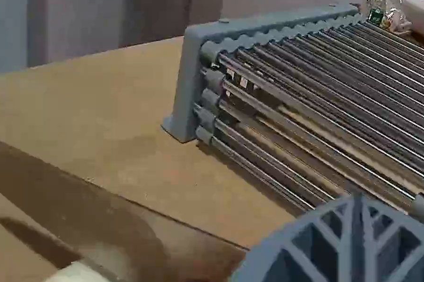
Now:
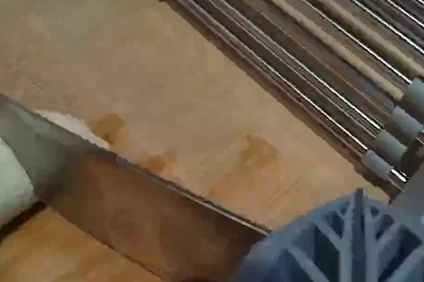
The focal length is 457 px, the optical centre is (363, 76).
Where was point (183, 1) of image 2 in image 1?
[228, 152]
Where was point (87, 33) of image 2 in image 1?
[160, 181]
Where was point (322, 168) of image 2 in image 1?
hidden
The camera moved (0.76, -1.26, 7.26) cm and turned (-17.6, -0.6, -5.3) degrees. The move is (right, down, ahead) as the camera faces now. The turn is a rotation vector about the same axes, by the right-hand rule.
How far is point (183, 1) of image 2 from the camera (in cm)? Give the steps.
In image 1: (228, 152)
Lens distortion: small
Without the rotation = (228, 152) rotated by (17.6, 0.6, 5.3) degrees = (233, -2)
Shift in x = 233 − 183 = 50 px
Pixels from centre = 233 − 363 = -130 px
Depth = (focal length × move right − pixels from centre × move ahead) ÷ shift = (457 × 0.76 − (-130) × 7.26) ÷ 50 = (347.32 − (-943.8)) ÷ 50 = 1291.12 ÷ 50 = 25.8 cm
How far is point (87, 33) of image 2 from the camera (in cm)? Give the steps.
In image 1: (160, 181)
Lens distortion: too large to triangulate
Depth by eye ≈ 20.7 cm
